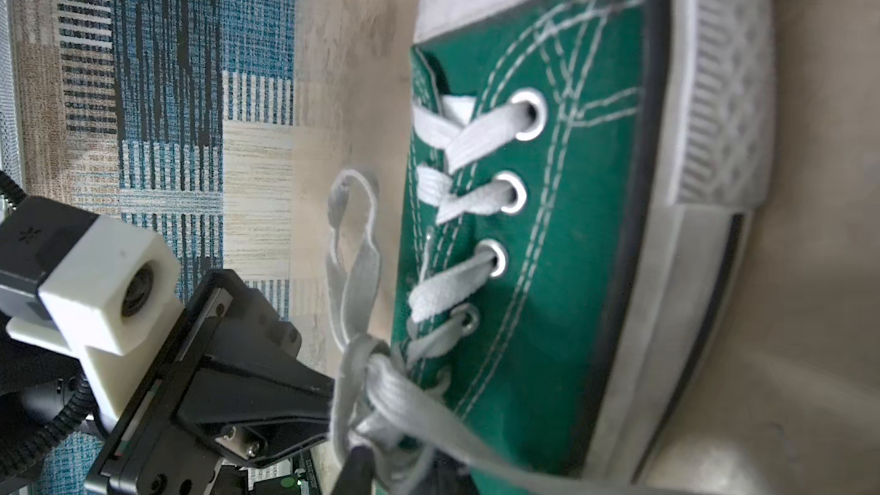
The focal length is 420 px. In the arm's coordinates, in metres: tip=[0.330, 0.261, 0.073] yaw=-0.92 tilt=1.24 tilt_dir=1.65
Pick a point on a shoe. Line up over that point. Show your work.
Shoe: pixel (588, 175)
Where the gripper would land: (398, 471)
Gap right in the image ≈ 0.033 m
Gap up in the image ≈ 0.059 m
Image right, in the arm's axes = (cos(yaw), sin(yaw)) = (cos(-0.92), sin(-0.92)) = (0.606, -0.796)
Image up, in the arm's axes = (-sin(yaw), cos(yaw)) = (0.796, 0.606)
Move = gap right × image right + gap up × image up = 0.033 × (0.606, -0.796) + 0.059 × (0.796, 0.606) = (0.067, 0.009) m
New position = tip + move = (0.330, 0.261) + (0.067, 0.009) = (0.397, 0.270) m
Distance to move = √(0.067² + 0.009²) = 0.068 m
Lined up before moving (within 0.02 m)? 0.068 ≥ 0.02, so no
